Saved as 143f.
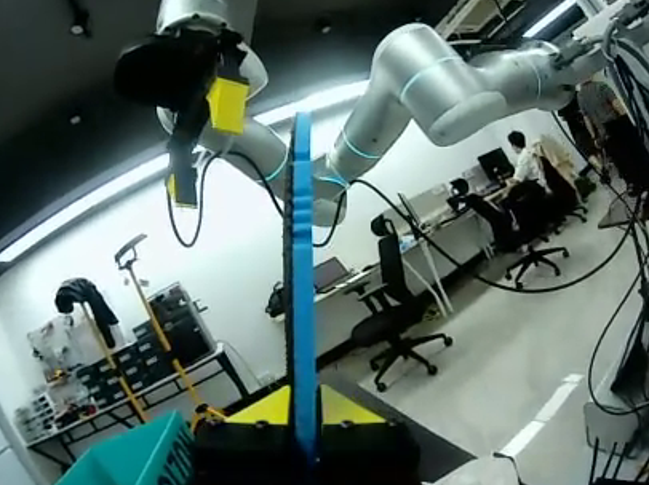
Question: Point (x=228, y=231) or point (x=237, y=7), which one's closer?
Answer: point (x=237, y=7)

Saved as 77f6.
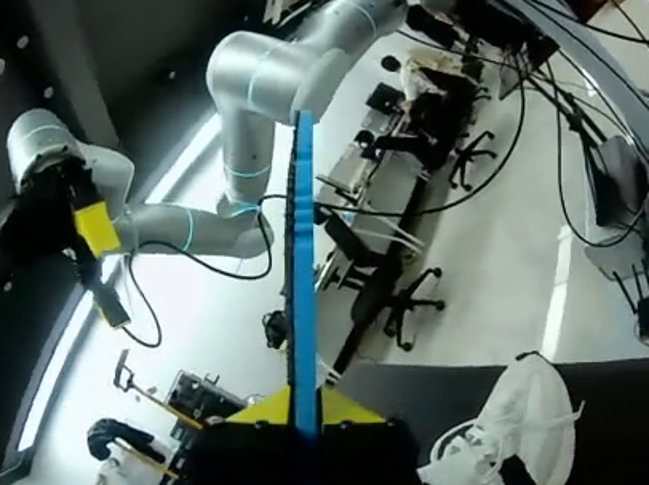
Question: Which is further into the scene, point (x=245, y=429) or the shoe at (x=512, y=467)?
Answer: the shoe at (x=512, y=467)

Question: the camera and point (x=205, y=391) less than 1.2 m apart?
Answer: no

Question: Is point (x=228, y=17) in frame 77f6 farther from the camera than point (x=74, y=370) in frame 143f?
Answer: yes

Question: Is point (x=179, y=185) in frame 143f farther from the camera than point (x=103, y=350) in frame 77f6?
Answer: no

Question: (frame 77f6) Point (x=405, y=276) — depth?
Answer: 3.19 m

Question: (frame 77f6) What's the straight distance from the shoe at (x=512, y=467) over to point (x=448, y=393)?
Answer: 0.26 m

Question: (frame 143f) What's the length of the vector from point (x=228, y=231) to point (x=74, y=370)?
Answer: 2.19 m

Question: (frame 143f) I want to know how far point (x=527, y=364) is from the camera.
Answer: 1.54 m

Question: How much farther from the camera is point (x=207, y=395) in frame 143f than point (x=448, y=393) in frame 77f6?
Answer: 2.53 m

